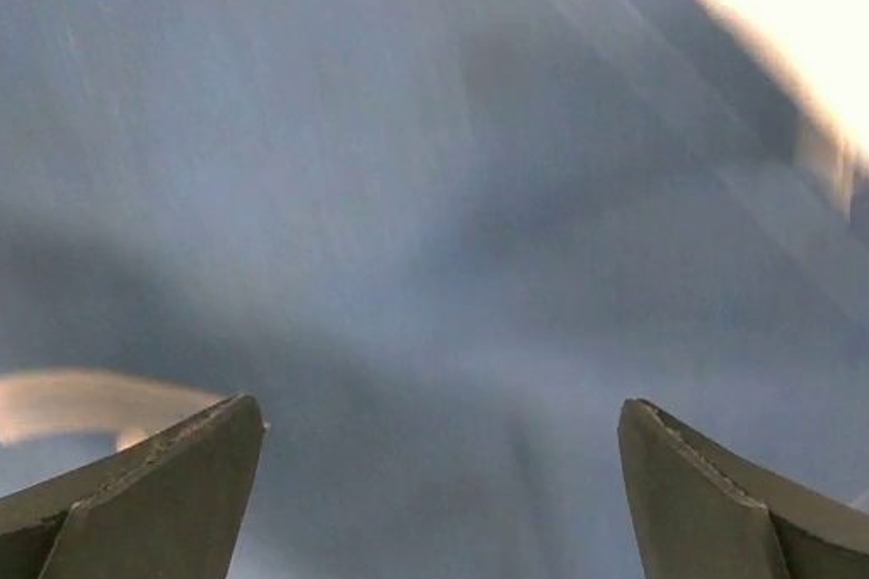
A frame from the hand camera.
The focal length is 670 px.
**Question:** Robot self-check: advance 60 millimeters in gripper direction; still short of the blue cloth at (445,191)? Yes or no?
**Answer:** Yes

